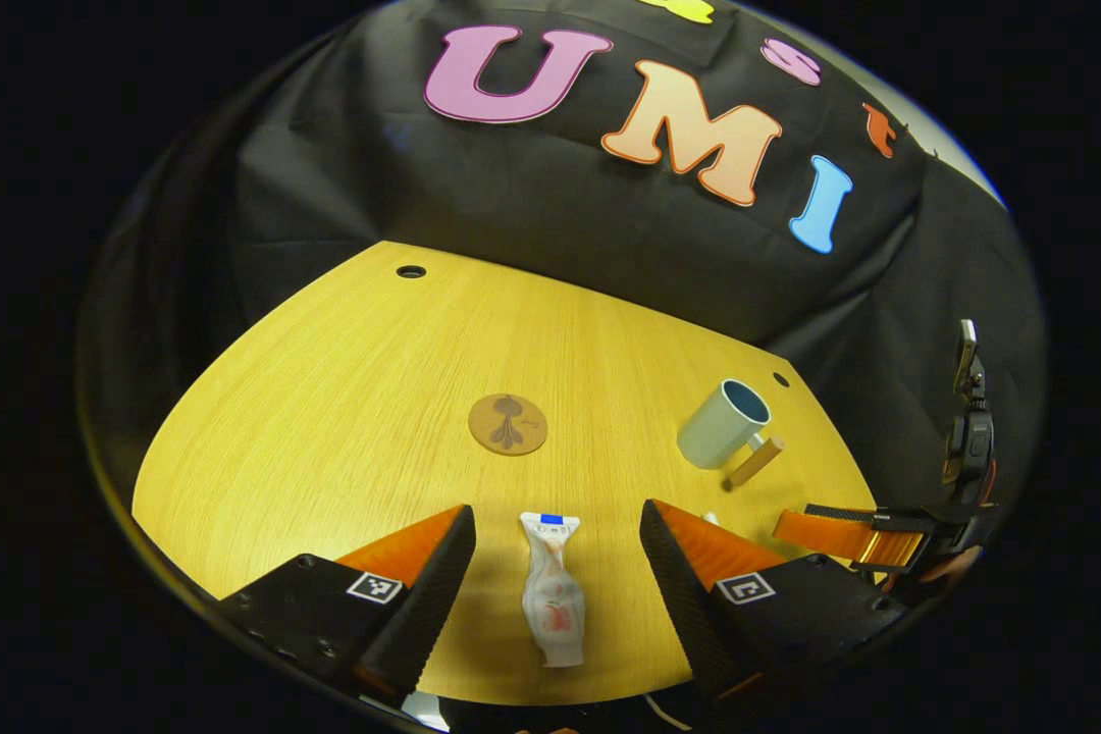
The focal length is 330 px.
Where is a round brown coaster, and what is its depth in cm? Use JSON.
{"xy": [508, 424], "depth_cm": 31.9}
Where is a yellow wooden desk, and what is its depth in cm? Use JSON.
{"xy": [337, 408], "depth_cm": 26.5}
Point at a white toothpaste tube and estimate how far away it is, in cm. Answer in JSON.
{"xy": [552, 591], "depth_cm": 18.5}
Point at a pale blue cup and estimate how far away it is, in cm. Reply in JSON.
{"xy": [723, 424], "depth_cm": 31.0}
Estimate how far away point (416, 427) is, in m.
0.28
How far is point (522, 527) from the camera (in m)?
0.24
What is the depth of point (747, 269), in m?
0.60
